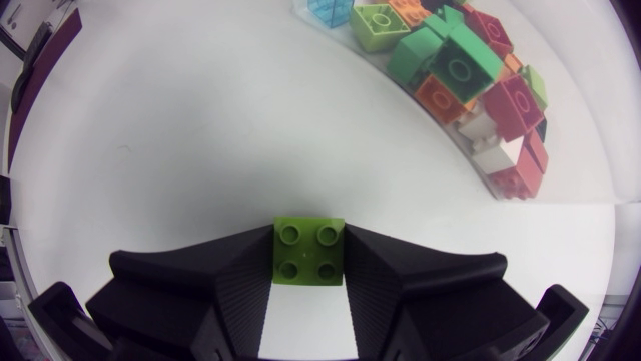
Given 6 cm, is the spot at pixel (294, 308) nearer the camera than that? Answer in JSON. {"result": false}
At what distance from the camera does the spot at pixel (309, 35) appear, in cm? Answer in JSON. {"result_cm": 15.1}
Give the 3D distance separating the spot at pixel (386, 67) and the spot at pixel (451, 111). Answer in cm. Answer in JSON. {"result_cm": 5.1}
